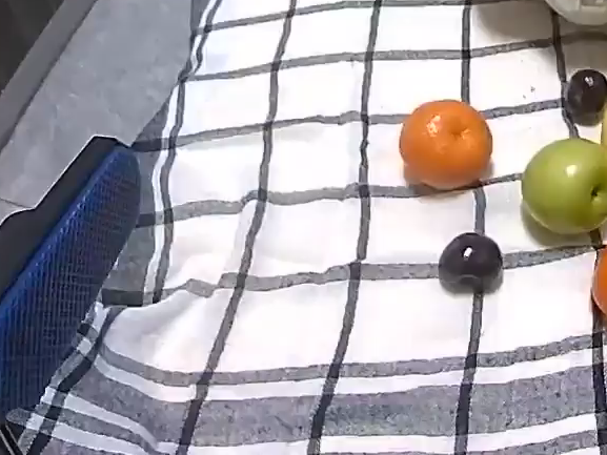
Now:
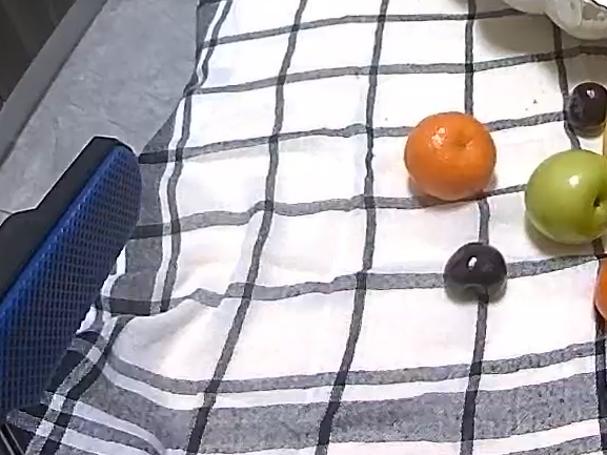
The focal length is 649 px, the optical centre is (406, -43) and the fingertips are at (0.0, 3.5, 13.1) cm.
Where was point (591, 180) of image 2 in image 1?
[589, 169]
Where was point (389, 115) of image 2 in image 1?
[385, 101]
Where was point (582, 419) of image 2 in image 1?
[578, 414]
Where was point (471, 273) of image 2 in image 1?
[467, 264]
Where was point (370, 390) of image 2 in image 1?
[364, 383]
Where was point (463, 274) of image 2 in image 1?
[458, 265]
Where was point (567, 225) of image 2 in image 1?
[564, 215]
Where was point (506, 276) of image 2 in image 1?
[502, 267]
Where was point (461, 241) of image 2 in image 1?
[456, 230]
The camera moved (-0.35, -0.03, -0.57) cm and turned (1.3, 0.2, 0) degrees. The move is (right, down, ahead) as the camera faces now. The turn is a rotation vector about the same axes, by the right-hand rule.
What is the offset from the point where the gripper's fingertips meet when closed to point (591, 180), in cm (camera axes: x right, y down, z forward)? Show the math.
Match in image 1: (589, 169)
Lens distortion: too large to triangulate
Depth by eye ≈ 28.3 cm
Right of the camera ≈ 8.7 cm
Down from the camera ≈ 10.5 cm
Offset = (right, down, depth) - fingertips = (8.7, 10.5, 28.3) - (0.0, 3.5, 13.1) = (8.7, 7.0, 15.2) cm
If I closed now, would that point be between the fingertips? no
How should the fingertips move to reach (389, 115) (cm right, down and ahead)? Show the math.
Match in image 1: (385, 101)
Lens distortion: small
Corrected for the turn = (385, 101) rotated by (-1.3, -0.2, 0) degrees = (383, 117)
Shift in x = 383 - 389 = -6 px, too small to triangulate
Depth by eye ≈ 38.3 cm
Right of the camera ≈ -1.0 cm
Down from the camera ≈ 9.5 cm
Offset = (right, down, depth) - fingertips = (-1.0, 9.5, 38.3) - (0.0, 3.5, 13.1) = (-1.0, 6.0, 25.2) cm
If I closed now, would that point be between the fingertips? no
